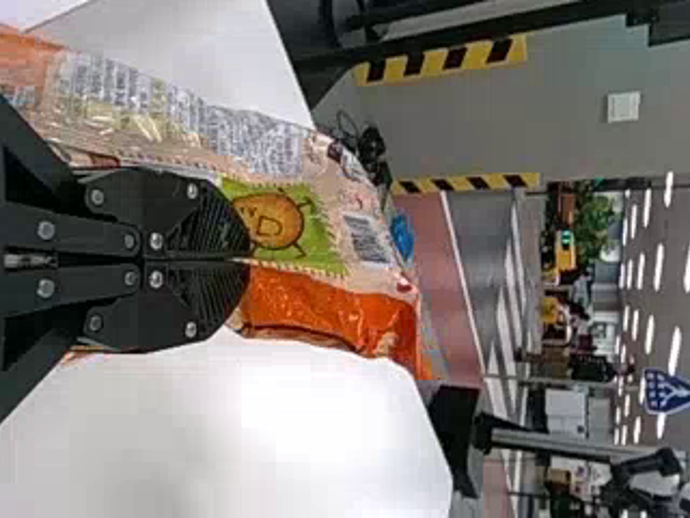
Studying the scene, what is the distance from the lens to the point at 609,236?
860.7 cm

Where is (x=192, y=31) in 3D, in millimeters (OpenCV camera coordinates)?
(-120, -182, 385)

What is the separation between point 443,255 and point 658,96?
1909 mm

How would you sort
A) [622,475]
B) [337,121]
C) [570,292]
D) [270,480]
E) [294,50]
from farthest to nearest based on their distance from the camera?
[570,292]
[622,475]
[337,121]
[294,50]
[270,480]

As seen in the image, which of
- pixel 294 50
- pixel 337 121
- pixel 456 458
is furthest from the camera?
pixel 456 458

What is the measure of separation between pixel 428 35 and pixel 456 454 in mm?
2523

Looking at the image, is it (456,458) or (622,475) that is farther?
(456,458)

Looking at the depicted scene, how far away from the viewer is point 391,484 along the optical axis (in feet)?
2.48

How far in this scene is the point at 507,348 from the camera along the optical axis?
621.9 centimetres

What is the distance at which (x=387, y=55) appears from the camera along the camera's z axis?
1323mm

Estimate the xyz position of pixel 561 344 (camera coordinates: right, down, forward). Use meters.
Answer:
(4.827, 1.904, 9.974)

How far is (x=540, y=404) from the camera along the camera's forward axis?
890.0 centimetres

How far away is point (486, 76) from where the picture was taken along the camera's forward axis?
2018 millimetres

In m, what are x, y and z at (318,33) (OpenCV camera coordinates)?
(-0.108, -0.939, 1.962)

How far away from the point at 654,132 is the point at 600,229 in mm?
7437

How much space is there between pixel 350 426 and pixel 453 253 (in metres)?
3.26

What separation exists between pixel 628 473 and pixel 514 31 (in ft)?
8.11

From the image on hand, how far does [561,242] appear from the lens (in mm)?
8833

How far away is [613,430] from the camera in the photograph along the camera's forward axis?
9.76 meters

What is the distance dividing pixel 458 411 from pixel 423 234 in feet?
3.94

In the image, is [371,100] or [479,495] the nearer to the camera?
[371,100]

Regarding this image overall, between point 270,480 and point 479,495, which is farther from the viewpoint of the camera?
point 479,495

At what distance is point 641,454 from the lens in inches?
101.39
